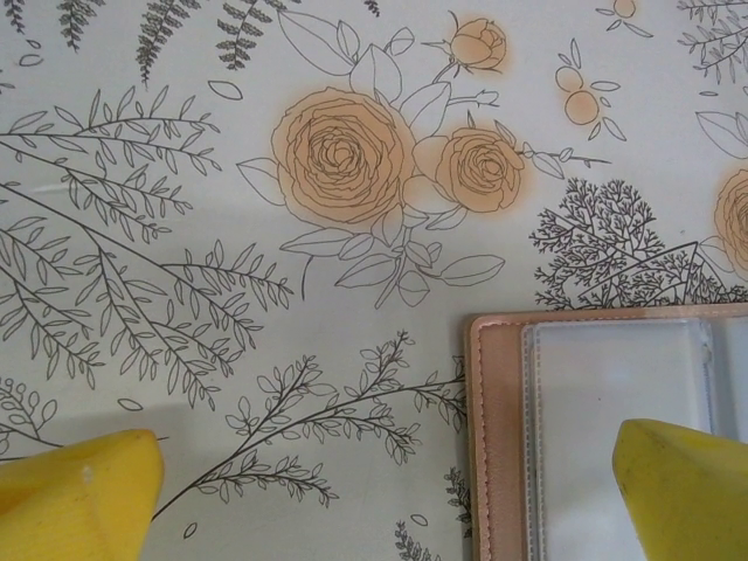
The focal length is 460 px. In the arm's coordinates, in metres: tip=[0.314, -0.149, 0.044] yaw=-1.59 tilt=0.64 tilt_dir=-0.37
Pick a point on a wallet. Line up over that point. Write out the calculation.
Wallet: pixel (556, 379)
Spot straight below the gripper: (359, 425)
Gap right in the picture: about 0.058 m
Gap up in the picture: about 0.010 m
Picture right, in the arm's axes = (cos(yaw), sin(yaw)) = (cos(-1.59), sin(-1.59)) = (-0.019, -1.000)
Picture up, in the arm's axes = (-sin(yaw), cos(yaw)) = (1.000, -0.019)
Move = gap right * picture right + gap up * picture up = 0.058 * (-0.019, -1.000) + 0.010 * (1.000, -0.019) = (0.009, -0.058) m
New position = tip + move = (0.314, -0.149) + (0.009, -0.058) = (0.323, -0.207) m
Length of the move = sqrt(0.009^2 + (-0.058)^2) = 0.059 m
Lined up before the move (within 0.02 m)? 0.059 >= 0.02, so no
